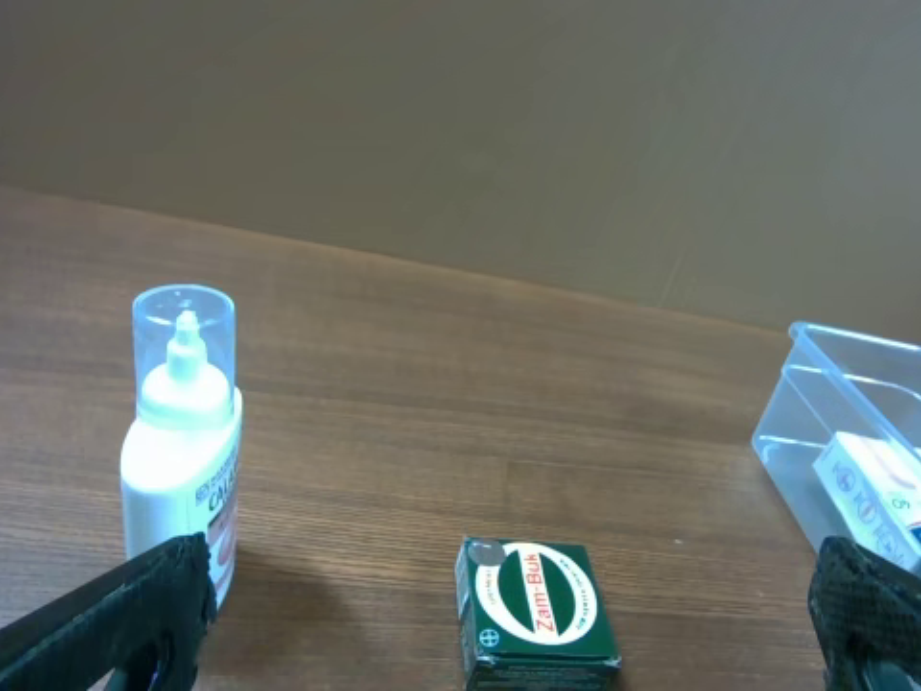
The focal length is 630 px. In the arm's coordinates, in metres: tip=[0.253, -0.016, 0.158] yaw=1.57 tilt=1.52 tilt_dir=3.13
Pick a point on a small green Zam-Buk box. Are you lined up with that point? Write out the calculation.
Small green Zam-Buk box: at (534, 620)
Spot straight below the gripper: below the image
Gap right in the image: about 0.044 m
Gap up in the image: about 0.102 m
Image right, in the arm's axes = (cos(yaw), sin(yaw)) = (cos(1.57), sin(1.57)) = (0.001, 1.000)
Image up, in the arm's axes = (-sin(yaw), cos(yaw)) = (-1.000, 0.001)
Move = gap right * image right + gap up * image up = 0.044 * (0.001, 1.000) + 0.102 * (-1.000, 0.001) = (-0.102, 0.044) m
Target = tip + move = (0.253, -0.016) + (-0.102, 0.044) = (0.151, 0.028) m
Length of the move = sqrt((-0.102)^2 + 0.044^2) = 0.111 m
Lined up (within 0.02 m)? 0.111 >= 0.02, so no
